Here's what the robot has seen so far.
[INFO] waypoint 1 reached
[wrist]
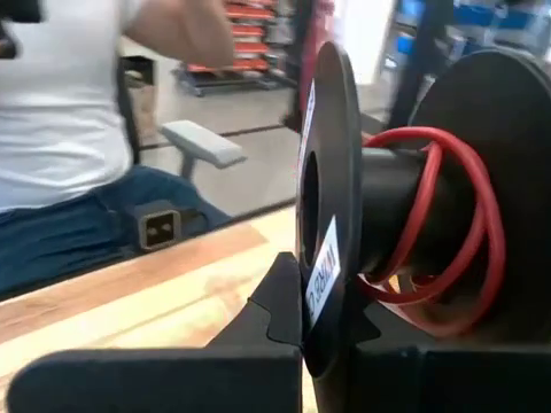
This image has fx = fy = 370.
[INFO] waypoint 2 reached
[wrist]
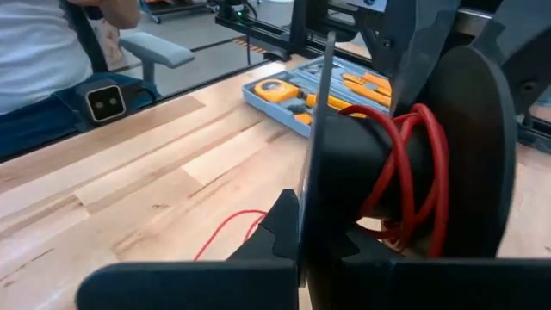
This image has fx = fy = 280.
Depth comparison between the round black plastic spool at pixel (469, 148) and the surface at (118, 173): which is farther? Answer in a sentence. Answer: Seen from the camera, of the round black plastic spool at pixel (469, 148) and the surface at (118, 173) the further one is the surface at (118, 173).
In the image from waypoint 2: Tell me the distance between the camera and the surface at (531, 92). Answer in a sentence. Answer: The distance between the lens and the surface at (531, 92) is 11.3 cm.
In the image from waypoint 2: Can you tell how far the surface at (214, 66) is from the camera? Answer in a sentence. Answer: The depth of the surface at (214, 66) is 240.7 cm.
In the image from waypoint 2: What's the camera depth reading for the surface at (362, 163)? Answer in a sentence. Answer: The surface at (362, 163) has a depth from the camera of 9.4 cm.
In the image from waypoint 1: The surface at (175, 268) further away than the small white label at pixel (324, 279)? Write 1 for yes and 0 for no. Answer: 1
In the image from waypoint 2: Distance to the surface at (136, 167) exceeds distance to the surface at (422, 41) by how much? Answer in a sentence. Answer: The camera's distance to the surface at (136, 167) is greater than its distance to the surface at (422, 41) by 22.8 cm.
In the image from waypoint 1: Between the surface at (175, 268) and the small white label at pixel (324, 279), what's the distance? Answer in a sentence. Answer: Measured in 3D, the distance from the surface at (175, 268) to the small white label at pixel (324, 279) is 36.6 cm.
